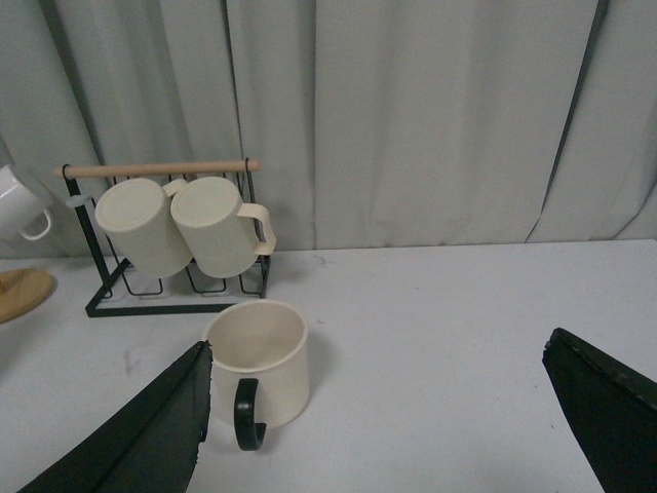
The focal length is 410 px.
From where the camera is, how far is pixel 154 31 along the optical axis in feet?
1.503

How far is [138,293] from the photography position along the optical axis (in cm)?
54.9

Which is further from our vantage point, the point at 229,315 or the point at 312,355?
the point at 312,355

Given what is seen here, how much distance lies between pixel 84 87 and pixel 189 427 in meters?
0.553

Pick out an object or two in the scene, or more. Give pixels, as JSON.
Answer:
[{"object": "cup", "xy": [259, 359]}]

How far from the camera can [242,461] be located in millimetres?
351

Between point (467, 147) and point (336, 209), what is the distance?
0.654 ft

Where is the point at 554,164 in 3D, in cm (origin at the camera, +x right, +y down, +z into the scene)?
(32.0, -12.3, 57.5)

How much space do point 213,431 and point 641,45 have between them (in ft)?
2.065

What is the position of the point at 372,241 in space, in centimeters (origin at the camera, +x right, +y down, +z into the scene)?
(6.8, -1.5, 64.4)

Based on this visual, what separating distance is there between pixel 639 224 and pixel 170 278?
0.721m

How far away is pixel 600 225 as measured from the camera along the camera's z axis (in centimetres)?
63.9

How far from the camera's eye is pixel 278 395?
0.356 meters

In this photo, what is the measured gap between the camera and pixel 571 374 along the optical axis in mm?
88

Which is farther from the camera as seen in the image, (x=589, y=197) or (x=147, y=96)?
(x=589, y=197)

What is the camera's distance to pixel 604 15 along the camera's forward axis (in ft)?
1.523

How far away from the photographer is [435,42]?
1.550 ft

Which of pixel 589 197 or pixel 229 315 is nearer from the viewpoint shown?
pixel 229 315
